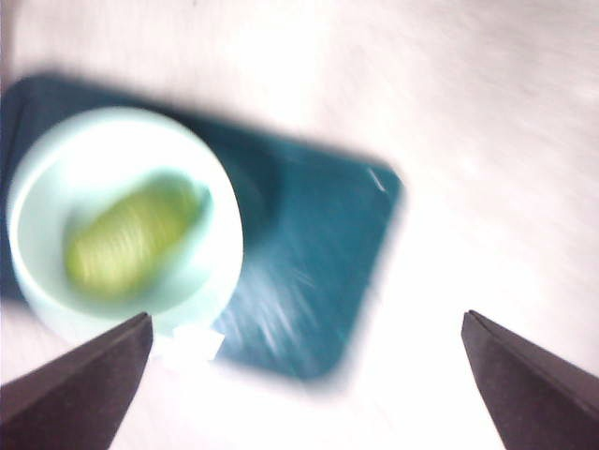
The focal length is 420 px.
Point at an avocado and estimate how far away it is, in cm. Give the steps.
Pixel: (131, 240)
Opposite edges: (70, 283), (209, 194)
Size in pixels = √((209 - 70)² + (283 - 194)²) = 165 px
Actual size ≈ 9.0 cm
Depth = focal length × actual size / size in pixels = 420 × 9.0 / 165 = 22.9 cm
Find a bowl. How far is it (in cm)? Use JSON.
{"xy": [36, 202], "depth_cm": 22.1}
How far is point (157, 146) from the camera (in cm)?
23.5
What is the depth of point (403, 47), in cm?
27.0
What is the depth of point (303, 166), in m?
0.273
